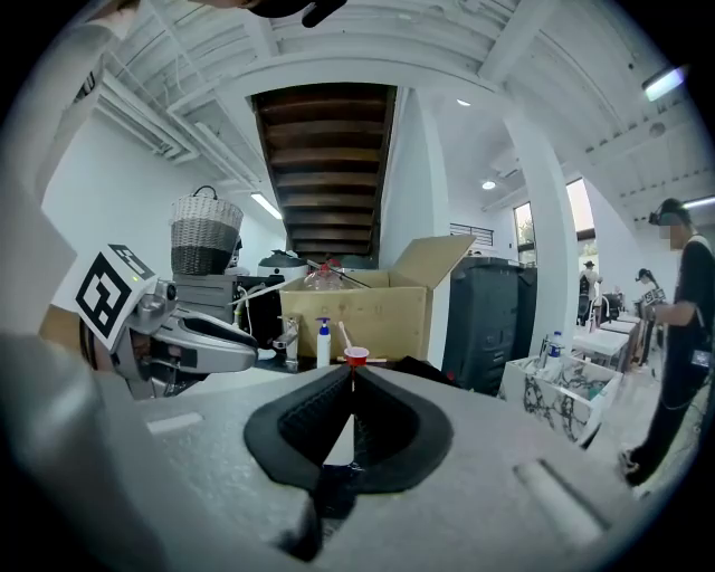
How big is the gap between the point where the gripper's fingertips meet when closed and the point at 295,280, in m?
0.76

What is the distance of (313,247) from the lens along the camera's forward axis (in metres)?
2.50

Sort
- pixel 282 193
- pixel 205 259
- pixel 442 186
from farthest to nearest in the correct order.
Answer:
pixel 282 193
pixel 442 186
pixel 205 259

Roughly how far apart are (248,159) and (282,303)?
7.871ft

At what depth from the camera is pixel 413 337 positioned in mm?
573

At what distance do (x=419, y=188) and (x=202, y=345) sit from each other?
1221mm

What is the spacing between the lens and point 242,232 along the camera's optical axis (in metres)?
2.59

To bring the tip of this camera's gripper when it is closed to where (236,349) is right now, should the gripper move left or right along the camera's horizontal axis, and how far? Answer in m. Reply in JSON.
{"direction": "left", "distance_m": 0.107}

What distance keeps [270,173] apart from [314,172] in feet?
1.57

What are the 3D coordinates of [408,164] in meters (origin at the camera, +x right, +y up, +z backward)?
(0.438, 0.948, -1.166)

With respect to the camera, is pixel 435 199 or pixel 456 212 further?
pixel 456 212

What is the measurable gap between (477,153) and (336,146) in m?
1.76

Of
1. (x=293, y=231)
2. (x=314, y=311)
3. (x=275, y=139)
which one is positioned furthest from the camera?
(x=293, y=231)

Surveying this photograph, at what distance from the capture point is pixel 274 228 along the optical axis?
3.26m

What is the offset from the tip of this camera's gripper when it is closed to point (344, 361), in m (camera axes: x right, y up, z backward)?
(-0.027, -0.233, -0.468)

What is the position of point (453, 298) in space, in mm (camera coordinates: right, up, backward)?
(630, -106, -981)

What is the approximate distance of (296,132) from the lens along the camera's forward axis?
1211 mm

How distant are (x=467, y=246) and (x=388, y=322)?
1.257 feet

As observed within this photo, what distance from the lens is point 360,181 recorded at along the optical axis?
166.3 cm

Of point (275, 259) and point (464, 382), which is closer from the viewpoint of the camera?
point (464, 382)

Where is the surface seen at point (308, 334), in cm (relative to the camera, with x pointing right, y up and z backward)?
(-16.1, -18.8, -57.8)

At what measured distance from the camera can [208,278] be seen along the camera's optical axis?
708mm

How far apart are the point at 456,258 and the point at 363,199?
1.65 meters

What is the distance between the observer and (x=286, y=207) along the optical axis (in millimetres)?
1918

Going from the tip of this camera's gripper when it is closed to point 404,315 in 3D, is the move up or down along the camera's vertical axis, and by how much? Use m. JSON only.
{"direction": "down", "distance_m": 0.062}

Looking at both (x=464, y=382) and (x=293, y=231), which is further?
(x=293, y=231)

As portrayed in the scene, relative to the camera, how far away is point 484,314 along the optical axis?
32.81 inches
